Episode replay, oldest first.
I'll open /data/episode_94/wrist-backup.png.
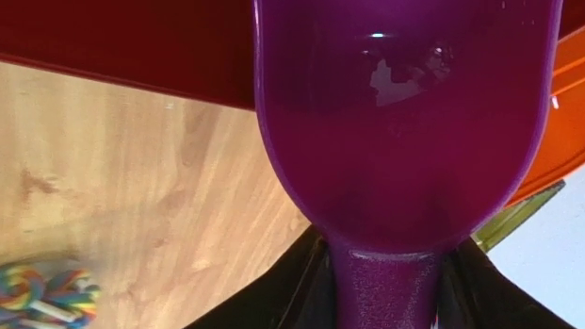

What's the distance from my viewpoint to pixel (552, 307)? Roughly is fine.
Depth: 0.08 metres.
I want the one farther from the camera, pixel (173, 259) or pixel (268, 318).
It's pixel (173, 259).
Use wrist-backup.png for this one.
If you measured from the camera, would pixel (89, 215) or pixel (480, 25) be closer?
It's pixel (480, 25).
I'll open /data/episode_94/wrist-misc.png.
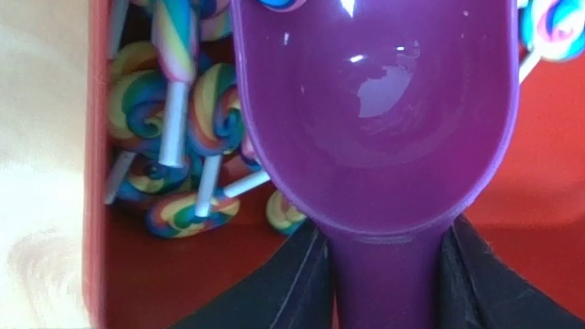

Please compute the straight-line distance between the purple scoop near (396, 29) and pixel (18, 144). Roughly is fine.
The distance is about 0.10 metres.
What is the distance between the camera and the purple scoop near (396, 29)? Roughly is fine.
Roughly 0.11 metres from the viewpoint.
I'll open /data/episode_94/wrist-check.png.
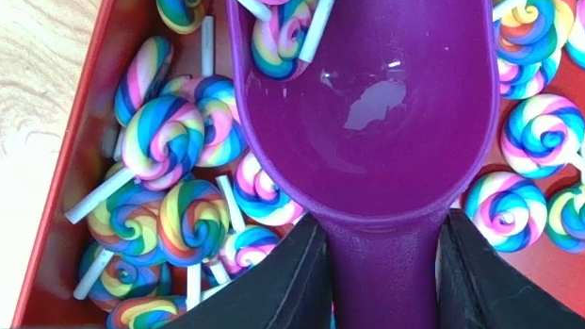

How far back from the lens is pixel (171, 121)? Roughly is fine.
The depth is 0.16 metres.
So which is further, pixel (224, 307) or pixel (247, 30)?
Pixel (247, 30) sits farther back.
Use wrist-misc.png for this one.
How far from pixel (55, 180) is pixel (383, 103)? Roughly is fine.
Roughly 0.10 metres.
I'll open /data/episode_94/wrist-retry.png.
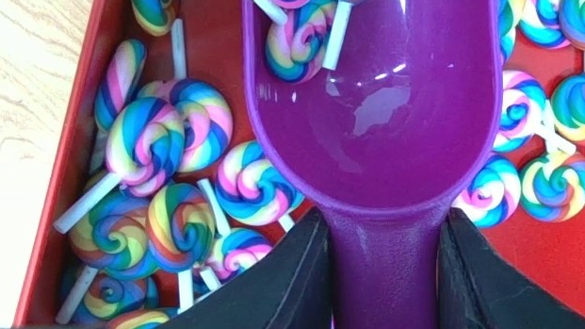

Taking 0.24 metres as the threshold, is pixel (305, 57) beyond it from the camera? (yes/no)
No
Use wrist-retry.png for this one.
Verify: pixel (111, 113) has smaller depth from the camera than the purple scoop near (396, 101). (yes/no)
No
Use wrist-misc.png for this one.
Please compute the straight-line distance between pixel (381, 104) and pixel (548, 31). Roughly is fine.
~0.09 metres
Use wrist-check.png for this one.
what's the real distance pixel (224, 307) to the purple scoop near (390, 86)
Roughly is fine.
Close to 0.05 metres.
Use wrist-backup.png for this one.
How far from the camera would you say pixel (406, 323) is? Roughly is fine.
Estimated at 0.11 metres.
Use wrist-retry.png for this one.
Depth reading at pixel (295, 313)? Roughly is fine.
Roughly 0.09 metres.
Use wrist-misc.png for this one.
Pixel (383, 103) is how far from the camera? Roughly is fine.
The depth is 0.11 metres.
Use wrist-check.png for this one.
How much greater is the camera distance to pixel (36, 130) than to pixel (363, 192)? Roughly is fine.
Close to 0.07 metres.
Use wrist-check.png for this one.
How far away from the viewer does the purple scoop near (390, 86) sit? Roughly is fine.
Roughly 0.11 metres.
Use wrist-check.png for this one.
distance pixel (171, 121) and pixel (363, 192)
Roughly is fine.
Close to 0.07 metres.
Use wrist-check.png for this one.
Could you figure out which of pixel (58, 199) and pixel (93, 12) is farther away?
It's pixel (93, 12).
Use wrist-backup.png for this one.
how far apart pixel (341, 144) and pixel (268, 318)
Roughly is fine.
Around 0.03 metres, point to point.
